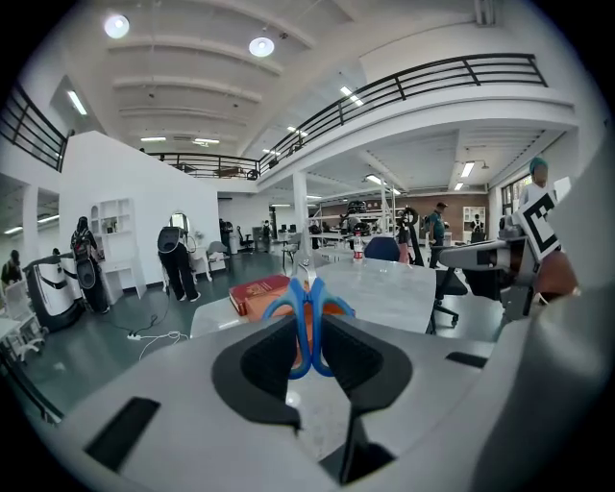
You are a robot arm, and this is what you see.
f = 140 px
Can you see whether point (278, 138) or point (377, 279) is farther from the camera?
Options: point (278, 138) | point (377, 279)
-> point (278, 138)
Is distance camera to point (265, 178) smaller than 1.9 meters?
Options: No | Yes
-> No
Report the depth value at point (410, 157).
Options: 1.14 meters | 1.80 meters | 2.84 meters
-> 2.84 meters
